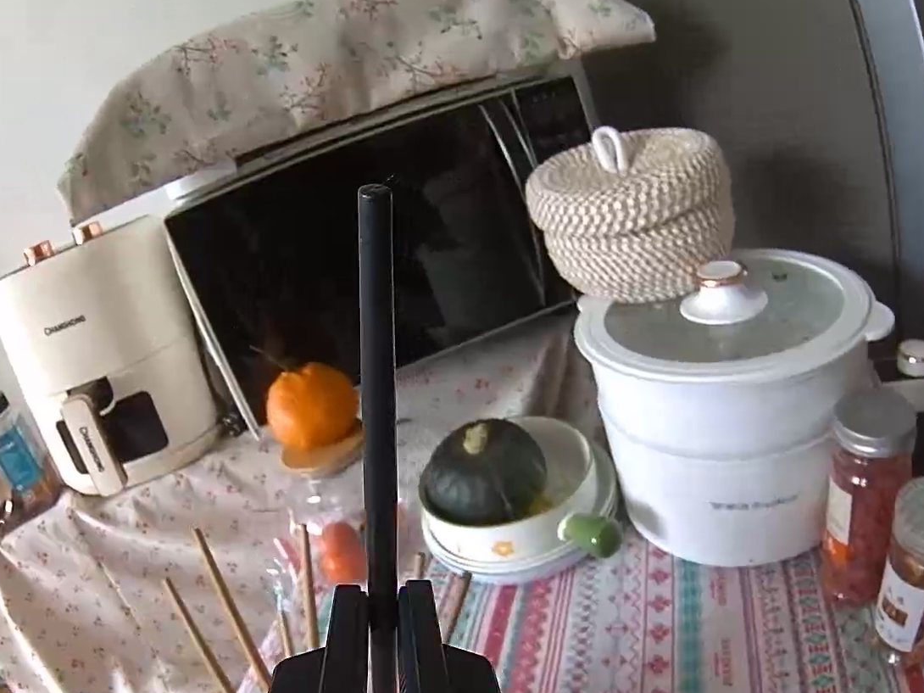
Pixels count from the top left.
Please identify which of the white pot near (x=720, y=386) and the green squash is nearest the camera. white pot
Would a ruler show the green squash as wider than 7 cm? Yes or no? Yes
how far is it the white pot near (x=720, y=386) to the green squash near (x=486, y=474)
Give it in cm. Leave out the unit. 20.5
